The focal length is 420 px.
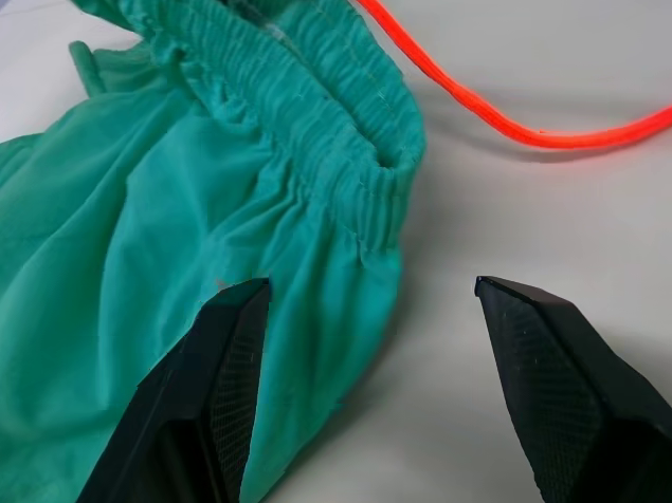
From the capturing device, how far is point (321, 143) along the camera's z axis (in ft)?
0.413

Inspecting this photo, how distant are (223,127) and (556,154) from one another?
0.119 meters

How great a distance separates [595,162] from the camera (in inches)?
5.25

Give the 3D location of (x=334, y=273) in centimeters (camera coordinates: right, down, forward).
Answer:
(0.0, 0.6, 12.0)

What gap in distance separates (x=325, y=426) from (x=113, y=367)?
7.6 cm

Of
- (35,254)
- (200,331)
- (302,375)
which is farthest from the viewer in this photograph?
(35,254)

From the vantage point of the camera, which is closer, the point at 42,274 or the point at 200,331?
the point at 200,331

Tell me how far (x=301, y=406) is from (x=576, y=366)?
72mm

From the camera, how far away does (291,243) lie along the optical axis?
128 mm

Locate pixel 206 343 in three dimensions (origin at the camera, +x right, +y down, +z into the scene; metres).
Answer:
(-0.021, 0.015, 0.069)

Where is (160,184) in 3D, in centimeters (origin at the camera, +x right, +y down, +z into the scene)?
(-6.8, -2.6, 16.0)

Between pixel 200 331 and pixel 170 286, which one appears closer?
pixel 200 331

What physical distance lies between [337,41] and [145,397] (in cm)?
11.9

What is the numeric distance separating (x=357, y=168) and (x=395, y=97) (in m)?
0.029

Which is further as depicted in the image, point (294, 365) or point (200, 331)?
point (294, 365)

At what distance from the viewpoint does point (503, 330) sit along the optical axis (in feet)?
0.293

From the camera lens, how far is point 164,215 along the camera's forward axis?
155 millimetres

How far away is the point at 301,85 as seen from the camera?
0.133 meters

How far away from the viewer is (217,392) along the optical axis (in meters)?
0.063

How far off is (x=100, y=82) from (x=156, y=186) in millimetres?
112

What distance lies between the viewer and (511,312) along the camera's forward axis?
8.5cm

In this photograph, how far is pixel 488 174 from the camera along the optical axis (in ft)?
0.445

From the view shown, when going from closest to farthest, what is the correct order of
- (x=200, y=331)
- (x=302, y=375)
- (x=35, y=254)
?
(x=200, y=331) < (x=302, y=375) < (x=35, y=254)
